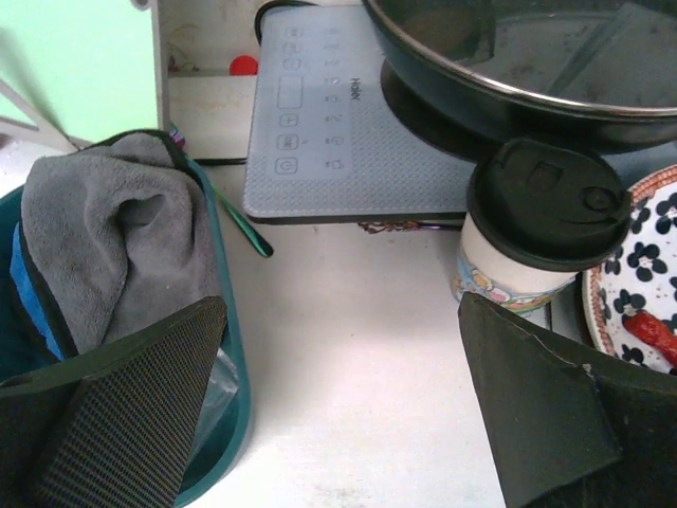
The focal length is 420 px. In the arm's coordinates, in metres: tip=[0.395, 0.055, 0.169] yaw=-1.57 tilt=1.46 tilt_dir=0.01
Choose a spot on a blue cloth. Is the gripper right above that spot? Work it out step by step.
Blue cloth: at (34, 309)
Where the gripper would land: (341, 411)
Gap right in the image ≈ -0.209 m
Gap up in the image ≈ 0.056 m
Image right, in the arm's axes = (cos(yaw), sin(yaw)) = (cos(-1.57), sin(-1.57)) = (0.001, -1.000)
Image up, in the arm's axes = (-sin(yaw), cos(yaw)) = (1.000, 0.001)
Move = gap right × image right + gap up × image up = -0.209 × (0.001, -1.000) + 0.056 × (1.000, 0.001) = (0.056, 0.209) m
New position = tip + move = (0.395, 0.055) + (0.056, 0.209) = (0.451, 0.264) m
Distance to move = √(0.056² + 0.209²) = 0.216 m
Lined up (within 0.02 m)? 0.216 ≥ 0.02, so no
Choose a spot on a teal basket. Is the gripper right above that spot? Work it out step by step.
Teal basket: at (222, 450)
Where the gripper would land: (341, 411)
Gap right in the image ≈ -0.060 m
Gap up in the image ≈ -0.033 m
Image right, in the arm's axes = (cos(yaw), sin(yaw)) = (cos(-1.57), sin(-1.57)) = (0.001, -1.000)
Image up, in the arm's axes = (-sin(yaw), cos(yaw)) = (1.000, 0.001)
Move = gap right × image right + gap up × image up = -0.060 × (0.001, -1.000) + (-0.033) × (1.000, 0.001) = (-0.033, 0.060) m
New position = tip + move = (0.395, 0.055) + (-0.033, 0.060) = (0.362, 0.115) m
Distance to move = √((-0.033)² + 0.060²) = 0.068 m
Lined up (within 0.02 m)? 0.068 ≥ 0.02, so no
